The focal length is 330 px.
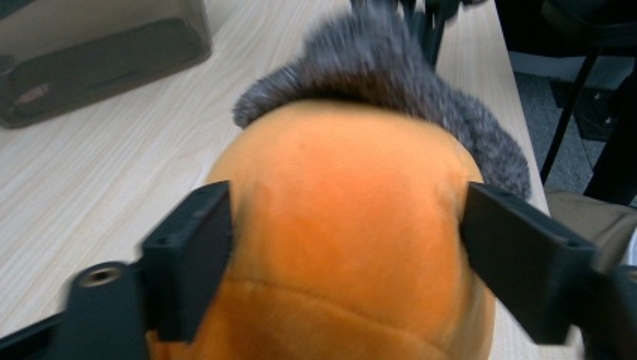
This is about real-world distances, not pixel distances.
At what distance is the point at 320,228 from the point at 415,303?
0.04m

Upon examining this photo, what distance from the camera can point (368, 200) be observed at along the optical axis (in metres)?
0.09

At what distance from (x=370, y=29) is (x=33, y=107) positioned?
0.29 metres

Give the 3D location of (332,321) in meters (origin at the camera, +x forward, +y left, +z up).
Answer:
(0.081, -0.003, -0.035)

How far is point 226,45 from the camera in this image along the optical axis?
1.114 feet

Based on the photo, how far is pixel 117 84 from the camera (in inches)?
11.34

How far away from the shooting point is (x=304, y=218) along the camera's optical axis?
0.09 meters

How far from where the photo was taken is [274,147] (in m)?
0.10

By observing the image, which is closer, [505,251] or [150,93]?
[505,251]

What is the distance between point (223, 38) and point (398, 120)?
300 mm

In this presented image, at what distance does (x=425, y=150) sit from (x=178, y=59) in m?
0.28

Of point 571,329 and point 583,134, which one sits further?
point 583,134

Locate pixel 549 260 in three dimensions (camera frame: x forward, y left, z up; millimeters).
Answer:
(66, -47, -16)

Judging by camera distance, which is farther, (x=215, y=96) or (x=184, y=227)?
(x=215, y=96)

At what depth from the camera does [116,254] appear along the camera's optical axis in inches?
7.65

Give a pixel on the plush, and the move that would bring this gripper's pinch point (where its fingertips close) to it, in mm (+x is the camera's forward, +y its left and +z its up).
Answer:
(338, 225), offset (-28, 4, -5)

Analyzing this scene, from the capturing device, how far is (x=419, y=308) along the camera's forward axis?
0.09 meters

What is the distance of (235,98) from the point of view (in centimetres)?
28.4
